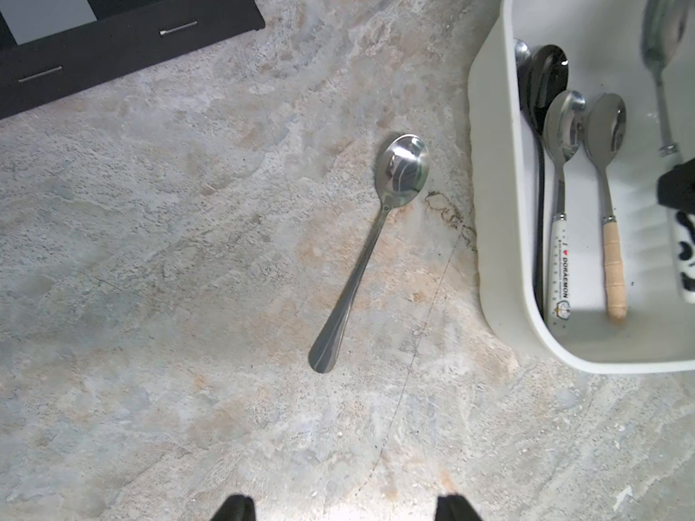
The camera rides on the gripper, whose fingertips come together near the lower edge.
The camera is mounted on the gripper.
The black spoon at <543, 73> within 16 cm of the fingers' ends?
No.
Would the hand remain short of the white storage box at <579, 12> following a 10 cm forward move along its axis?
Yes.
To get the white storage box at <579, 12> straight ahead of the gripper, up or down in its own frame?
up
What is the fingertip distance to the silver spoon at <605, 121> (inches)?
13.4
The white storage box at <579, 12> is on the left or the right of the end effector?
right
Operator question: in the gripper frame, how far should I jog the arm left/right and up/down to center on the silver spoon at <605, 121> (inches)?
right by 8.1, up by 3.1
